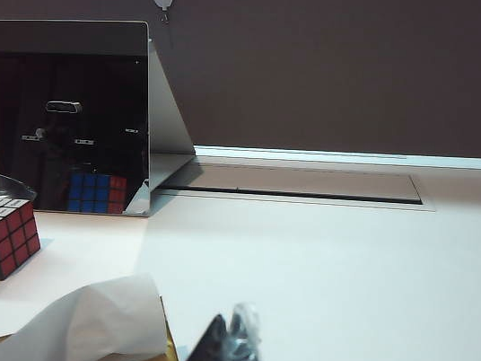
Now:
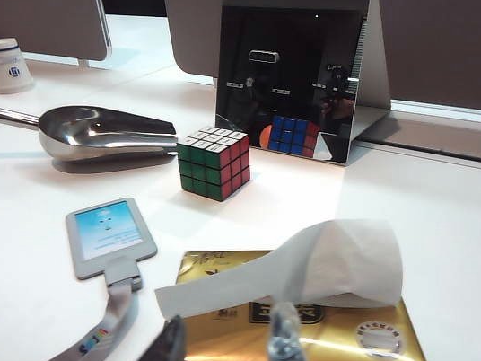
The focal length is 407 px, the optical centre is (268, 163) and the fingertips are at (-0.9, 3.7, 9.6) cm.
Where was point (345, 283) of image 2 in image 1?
[108, 345]
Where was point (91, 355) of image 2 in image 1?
out of view
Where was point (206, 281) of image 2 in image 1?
out of view
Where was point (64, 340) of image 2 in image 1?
out of view
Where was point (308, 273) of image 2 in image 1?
[68, 344]
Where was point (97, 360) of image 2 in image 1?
out of view
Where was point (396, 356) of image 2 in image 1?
out of view
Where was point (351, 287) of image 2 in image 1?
[114, 348]
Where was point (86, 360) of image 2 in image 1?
out of view
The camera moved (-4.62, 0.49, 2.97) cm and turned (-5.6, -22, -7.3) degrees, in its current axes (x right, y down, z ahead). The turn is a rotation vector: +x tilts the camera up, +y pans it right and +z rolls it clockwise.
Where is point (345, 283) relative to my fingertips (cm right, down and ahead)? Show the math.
In image 1: (108, 345)
Lens distortion: small
With the camera's turn undone = (108, 345) rotated by (5.6, 22, 7.3) degrees = (257, 277)
Disparity in x = 257 - 345 = -88 px
Pixels from centre = 257 - 268 = -11 px
Depth = (focal length * move right - pixels from centre * move ahead) / disparity = (407 * (-4.62) - (-11) * 2.97) / (-88) = (-1880.34 - (-32.67)) / (-88) = -1847.67 / (-88) = 21.0 cm
Right of the camera = (x - centre x) * depth / focal length = (345 - 268) * 21.0 / 407 = 4.0 cm
Down from the camera = (y - centre y) * depth / focal length = (283 - 163) * 21.0 / 407 = 6.2 cm
Offset = (right, down, depth) - fingertips = (4.0, 6.2, 21.0) - (-0.9, 3.7, 9.6) = (4.9, 2.5, 11.4) cm
Between the fingers? no
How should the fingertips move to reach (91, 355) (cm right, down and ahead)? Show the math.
In image 1: out of view, so can't triangulate
Depth by eye ≈ 25.9 cm
Right of the camera = (x - centre x) * depth / focal length = (91 - 268) * 25.9 / 407 = -11.3 cm
Down from the camera = (y - centre y) * depth / focal length = (355 - 163) * 25.9 / 407 = 12.2 cm
Offset = (right, down, depth) - fingertips = (-11.3, 12.2, 25.9) - (-0.9, 3.7, 9.6) = (-10.4, 8.5, 16.3) cm
Between the fingers? no
